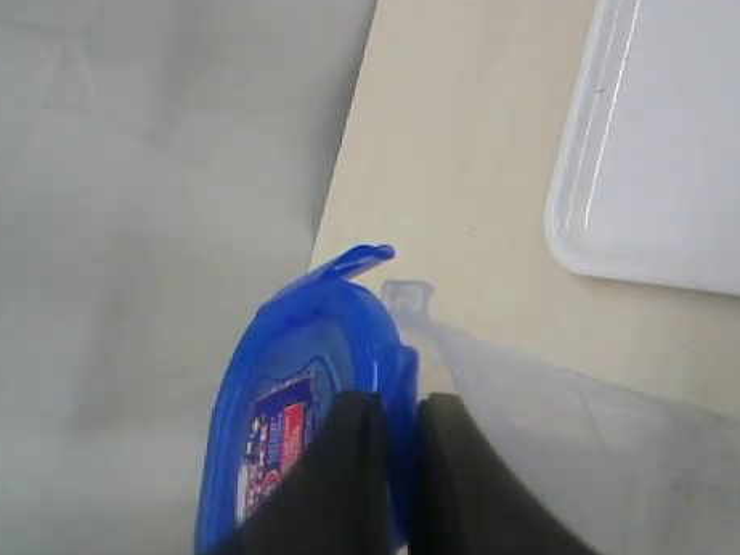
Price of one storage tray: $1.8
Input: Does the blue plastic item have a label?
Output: Yes, there is a label on the blue plastic item.
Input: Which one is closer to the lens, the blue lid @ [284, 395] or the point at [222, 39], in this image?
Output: Going with the blue lid @ [284, 395].
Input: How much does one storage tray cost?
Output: One storage tray costs $1.8.
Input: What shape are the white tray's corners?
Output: Rounded
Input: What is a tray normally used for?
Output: Holding or carrying things
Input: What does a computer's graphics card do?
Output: A graphics card produces the images shown on the screen.
